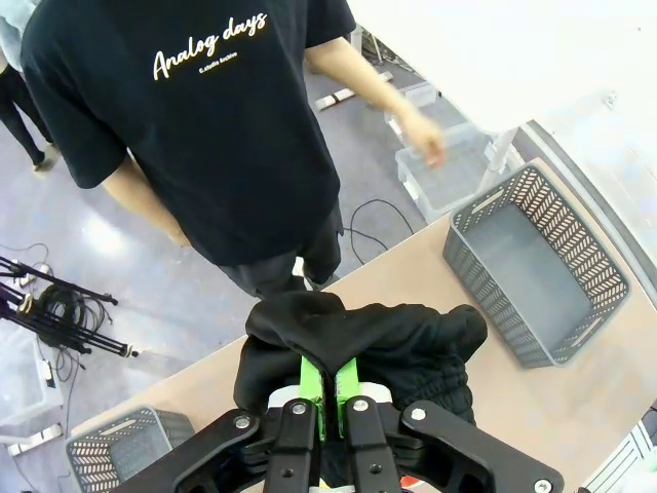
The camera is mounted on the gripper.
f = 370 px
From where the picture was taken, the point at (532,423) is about 52.3 cm away.
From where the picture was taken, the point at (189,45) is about 36.3 cm away.
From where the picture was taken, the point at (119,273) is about 169.8 cm away.
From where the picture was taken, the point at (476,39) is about 93.2 cm away.
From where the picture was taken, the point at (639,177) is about 128.3 cm away.
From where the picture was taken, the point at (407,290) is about 64.5 cm away.
